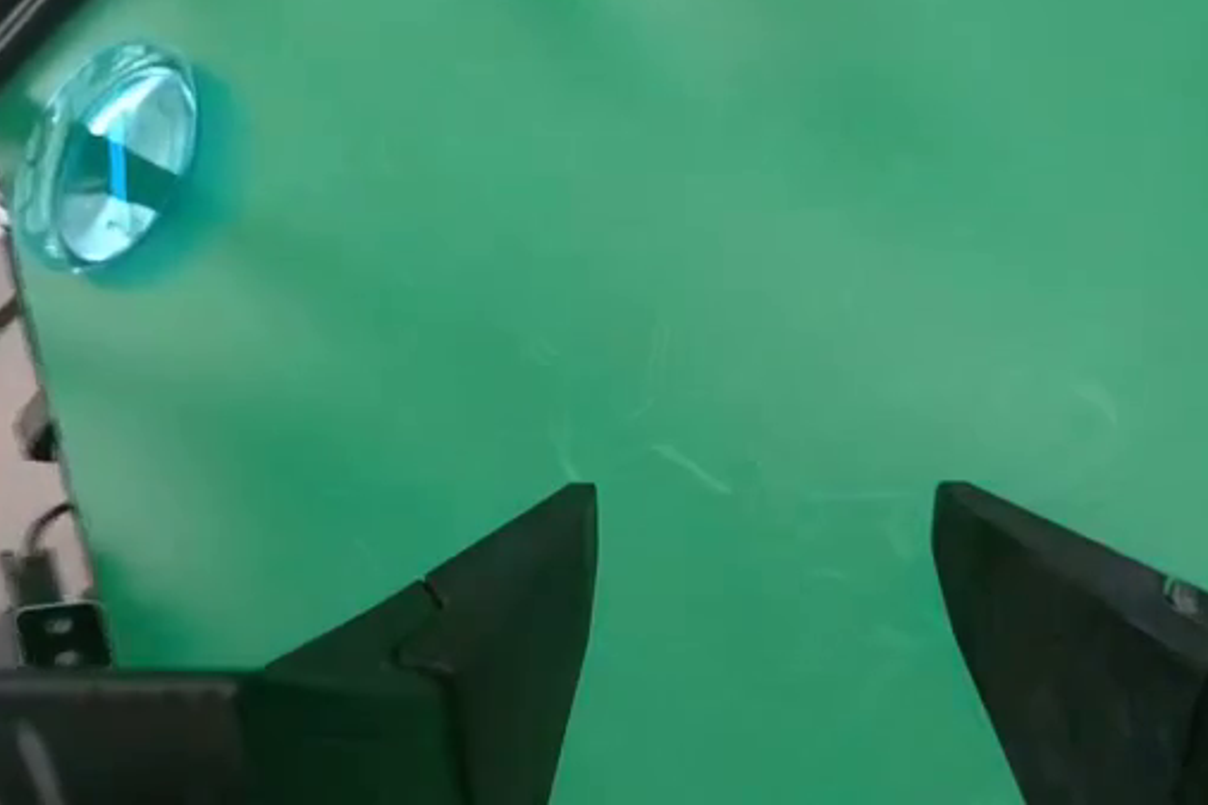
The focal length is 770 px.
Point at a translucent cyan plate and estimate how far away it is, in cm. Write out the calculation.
Position in the image: (115, 134)
Edges: (51, 262), (163, 51)
Size in pixels = sqrt((163 - 51)**2 + (262 - 51)**2) = 239 px
Actual size ~ 14.7 cm
Distance = focal length * actual size / size in pixels = 770 * 14.7 / 239 = 47.4 cm
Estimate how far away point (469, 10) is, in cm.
39.9
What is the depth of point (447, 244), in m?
0.373
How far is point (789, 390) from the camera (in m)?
0.297
